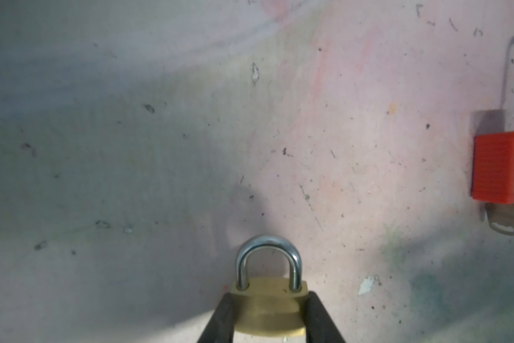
Input: Reading the picture upward from its lower edge, which comes last, the steel shackle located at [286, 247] or the brass padlock?
Output: the steel shackle
Input: With y measured downward from the top of the image, whose center has the higher y number, the brass padlock or the steel shackle?
Output: the brass padlock
